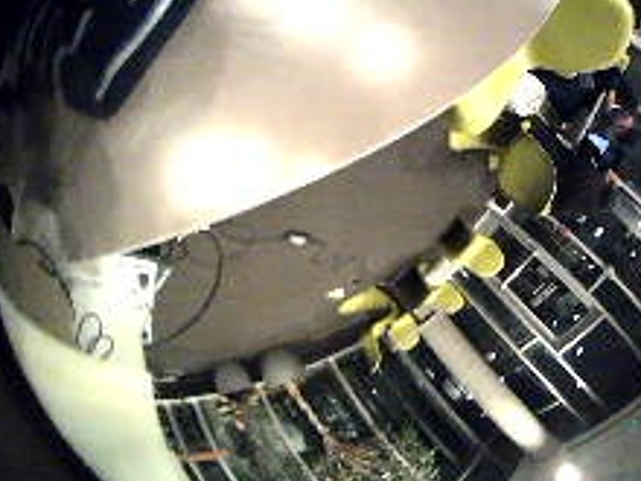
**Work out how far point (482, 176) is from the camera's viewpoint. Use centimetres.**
Approximately 184.6 cm

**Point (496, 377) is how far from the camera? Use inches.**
Approximately 96.3 in

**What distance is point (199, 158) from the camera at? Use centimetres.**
Approximately 9.3 cm

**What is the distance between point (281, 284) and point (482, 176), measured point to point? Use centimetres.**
Approximately 223.2 cm

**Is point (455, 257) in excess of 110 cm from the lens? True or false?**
True

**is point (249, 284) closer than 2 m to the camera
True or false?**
True

